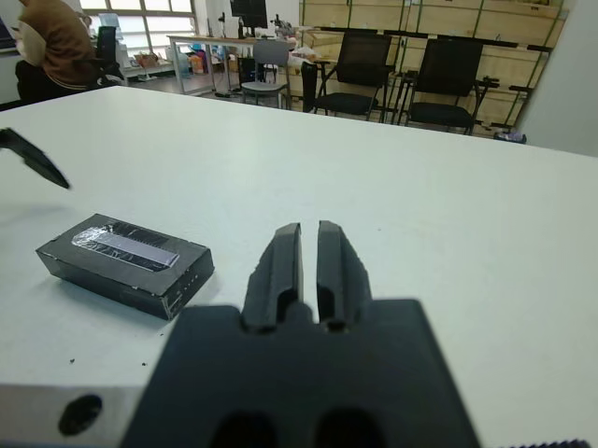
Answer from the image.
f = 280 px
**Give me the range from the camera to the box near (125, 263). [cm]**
Roughly 19.9 cm.

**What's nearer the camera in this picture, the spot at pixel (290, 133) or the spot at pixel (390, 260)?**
The spot at pixel (390, 260).

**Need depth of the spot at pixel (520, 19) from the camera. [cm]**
Roughly 201.0 cm.

